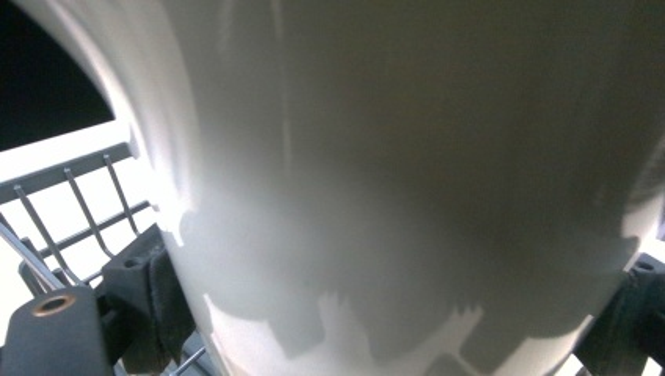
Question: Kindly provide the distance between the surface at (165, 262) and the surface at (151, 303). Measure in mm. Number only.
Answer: 8

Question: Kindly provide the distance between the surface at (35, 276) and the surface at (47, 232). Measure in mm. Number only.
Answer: 26

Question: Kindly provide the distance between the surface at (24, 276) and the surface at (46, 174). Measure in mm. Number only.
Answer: 55

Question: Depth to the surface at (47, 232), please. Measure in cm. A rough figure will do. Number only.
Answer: 17

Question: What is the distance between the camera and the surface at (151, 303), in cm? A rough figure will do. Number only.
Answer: 7

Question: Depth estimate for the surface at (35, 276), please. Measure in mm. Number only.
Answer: 175

